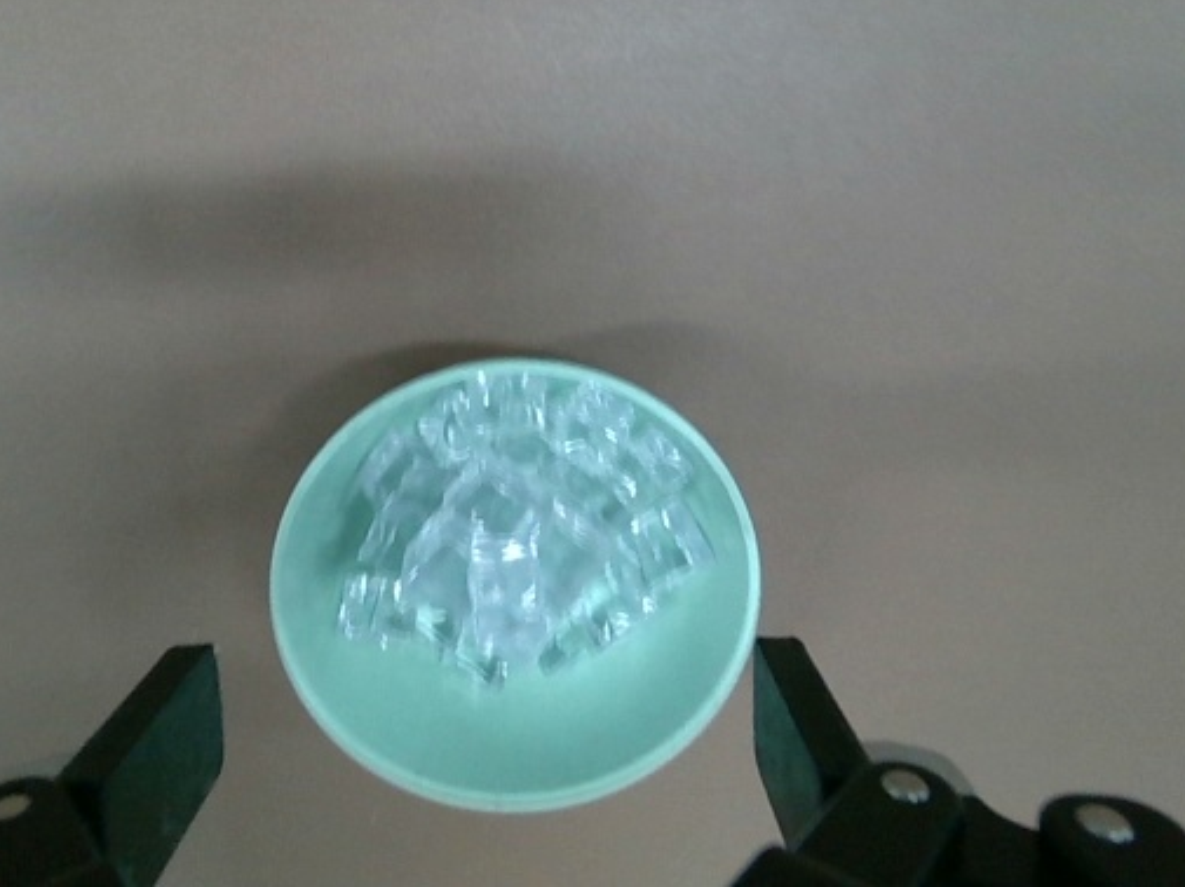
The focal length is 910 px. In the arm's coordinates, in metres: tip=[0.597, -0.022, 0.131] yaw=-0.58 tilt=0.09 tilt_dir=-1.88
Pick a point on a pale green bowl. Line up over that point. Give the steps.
Pale green bowl: pixel (559, 740)
Where the gripper would land: (498, 463)
Gap right in the picture ≈ 0.017 m
Gap up in the picture ≈ -0.086 m
Picture right, in the arm's axes = (cos(yaw), sin(yaw)) = (cos(-0.58), sin(-0.58)) = (0.836, -0.548)
Picture up, in the arm's axes = (-sin(yaw), cos(yaw)) = (0.548, 0.836)
Move = gap right × picture right + gap up × picture up = 0.017 × (0.836, -0.548) + (-0.086) × (0.548, 0.836) = (-0.033, -0.081) m
Target = tip + move = (0.597, -0.022) + (-0.033, -0.081) = (0.564, -0.103) m
Length of the move = √((-0.033)² + (-0.081)²) = 0.087 m
Lined up before the move (within 0.02 m)? 0.087 ≥ 0.02, so no
